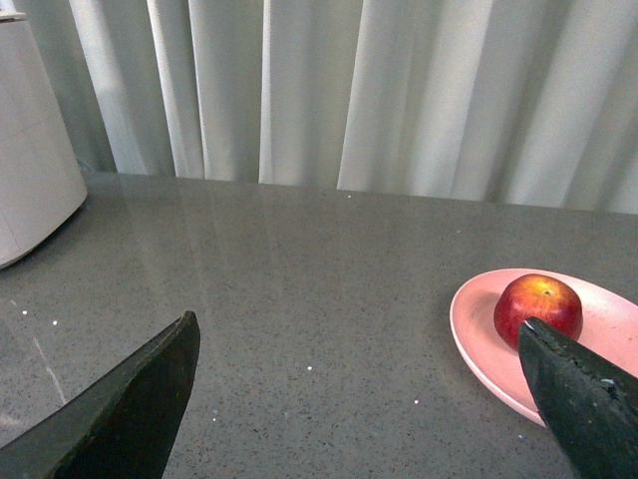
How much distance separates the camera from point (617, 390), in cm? About 7.1 cm.
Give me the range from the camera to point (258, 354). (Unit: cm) Depth: 40.2 cm.
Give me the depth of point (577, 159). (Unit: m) 0.634 m.
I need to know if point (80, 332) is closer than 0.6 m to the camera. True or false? true
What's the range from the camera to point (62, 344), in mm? Estimated at 415 mm.
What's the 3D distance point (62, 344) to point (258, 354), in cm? roughly 21.0 cm
